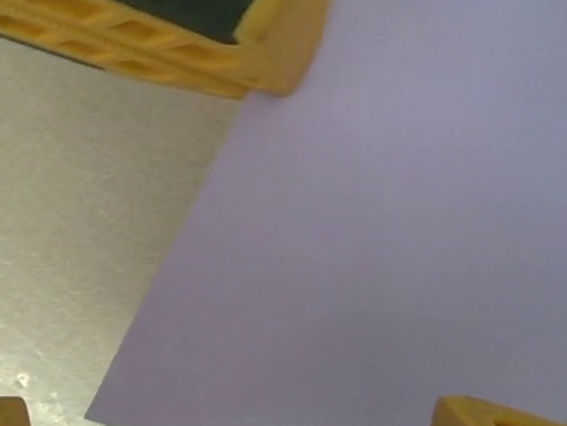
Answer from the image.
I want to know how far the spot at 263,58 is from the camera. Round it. Around 10 centimetres.
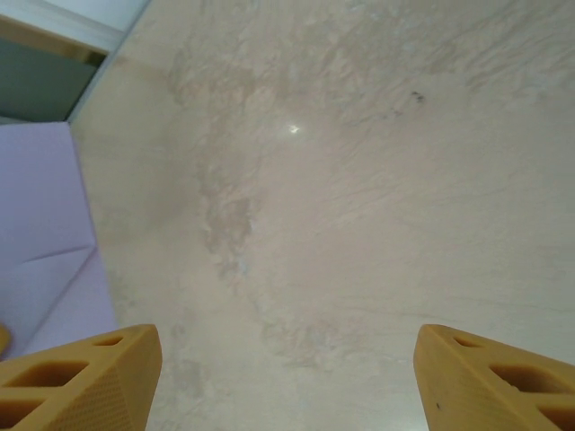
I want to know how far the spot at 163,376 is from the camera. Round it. Around 45 centimetres.
